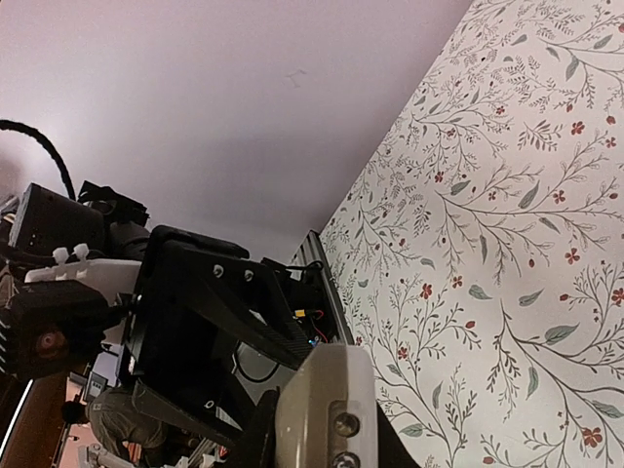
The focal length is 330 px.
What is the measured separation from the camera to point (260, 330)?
0.13m

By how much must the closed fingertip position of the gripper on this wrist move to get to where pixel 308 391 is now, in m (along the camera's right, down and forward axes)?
(-0.002, -0.021, -0.032)

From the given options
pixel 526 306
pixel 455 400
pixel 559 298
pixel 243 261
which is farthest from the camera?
pixel 455 400

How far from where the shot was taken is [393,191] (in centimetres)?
52.7

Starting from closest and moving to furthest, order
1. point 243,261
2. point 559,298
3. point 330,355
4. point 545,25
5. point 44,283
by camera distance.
point 330,355
point 44,283
point 243,261
point 559,298
point 545,25

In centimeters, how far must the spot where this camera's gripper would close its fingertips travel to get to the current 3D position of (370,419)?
3.9

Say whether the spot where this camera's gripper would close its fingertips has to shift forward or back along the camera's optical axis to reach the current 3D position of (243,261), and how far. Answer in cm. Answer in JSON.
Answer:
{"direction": "forward", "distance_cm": 7.9}

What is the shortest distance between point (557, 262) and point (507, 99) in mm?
237

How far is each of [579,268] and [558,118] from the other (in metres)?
0.17

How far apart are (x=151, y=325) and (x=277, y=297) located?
6.6 cm

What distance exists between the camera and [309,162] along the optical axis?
2.282 ft

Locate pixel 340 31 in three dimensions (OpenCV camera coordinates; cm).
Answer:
(5.3, -39.6, 57.3)

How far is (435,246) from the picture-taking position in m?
0.39

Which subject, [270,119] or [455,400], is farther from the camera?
[270,119]

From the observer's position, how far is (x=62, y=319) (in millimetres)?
103

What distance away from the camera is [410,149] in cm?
52.7

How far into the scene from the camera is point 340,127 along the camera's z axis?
26.25 inches

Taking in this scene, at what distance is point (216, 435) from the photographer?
13.1 cm

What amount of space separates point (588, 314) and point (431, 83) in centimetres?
49.5

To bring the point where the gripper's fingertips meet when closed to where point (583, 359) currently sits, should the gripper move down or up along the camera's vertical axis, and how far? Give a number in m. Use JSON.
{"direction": "down", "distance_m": 0.041}

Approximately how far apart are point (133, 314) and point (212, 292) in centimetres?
6.1

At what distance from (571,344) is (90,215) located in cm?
36.1

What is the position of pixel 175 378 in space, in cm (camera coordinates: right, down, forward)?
(-7.7, 8.1, 16.1)

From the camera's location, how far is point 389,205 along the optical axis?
52.1 cm

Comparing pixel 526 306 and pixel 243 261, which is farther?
pixel 526 306

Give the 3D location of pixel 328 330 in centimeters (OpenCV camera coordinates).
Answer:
(2.3, 15.3, 51.1)

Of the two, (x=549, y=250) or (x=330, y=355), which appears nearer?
(x=330, y=355)
